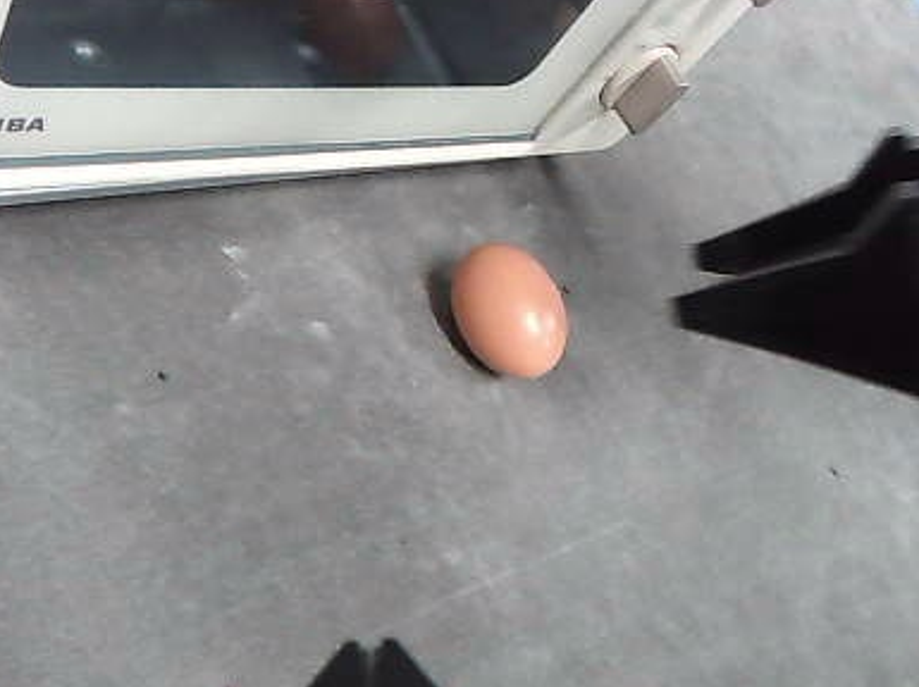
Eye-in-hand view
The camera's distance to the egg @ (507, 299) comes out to 43.6 centimeters.
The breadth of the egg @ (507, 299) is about 4.6 centimeters.
